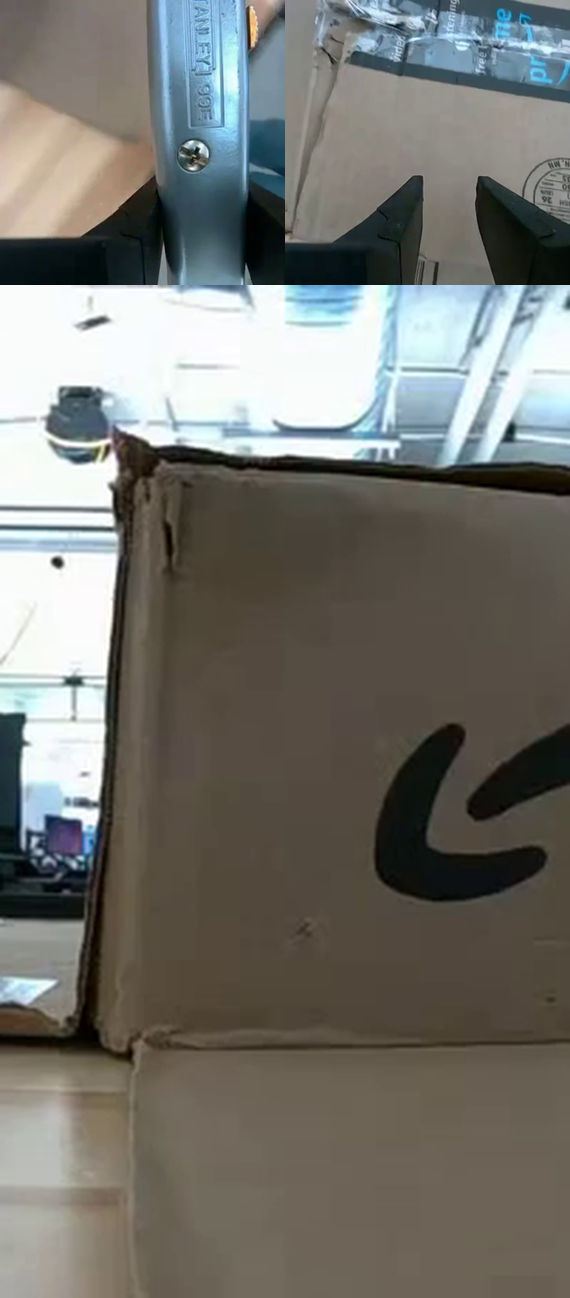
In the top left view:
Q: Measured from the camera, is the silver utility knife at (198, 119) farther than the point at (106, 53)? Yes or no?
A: No
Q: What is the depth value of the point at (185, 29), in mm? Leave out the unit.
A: 70
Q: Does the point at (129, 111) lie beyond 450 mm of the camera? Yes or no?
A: No
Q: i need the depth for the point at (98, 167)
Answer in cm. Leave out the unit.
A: 24.5
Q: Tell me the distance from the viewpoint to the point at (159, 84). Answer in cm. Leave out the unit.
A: 7.4
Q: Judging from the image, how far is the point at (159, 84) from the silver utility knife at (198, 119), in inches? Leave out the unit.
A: 0.6
